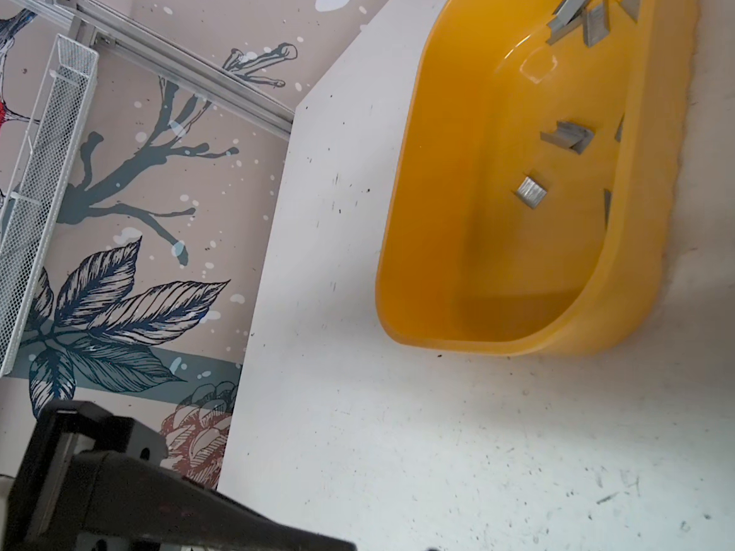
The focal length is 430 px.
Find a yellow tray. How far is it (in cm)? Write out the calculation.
Location: (507, 278)
Edge pixels: (407, 129), (677, 168)
Size in pixels = √((677 - 407)² + (168 - 129)²) = 273 px
Physical size ≈ 17.0 cm
Depth = focal length × physical size / size in pixels = 430 × 17.0 / 273 = 26.8 cm
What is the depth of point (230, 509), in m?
0.128
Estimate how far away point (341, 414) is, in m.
0.427
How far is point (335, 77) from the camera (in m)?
0.650
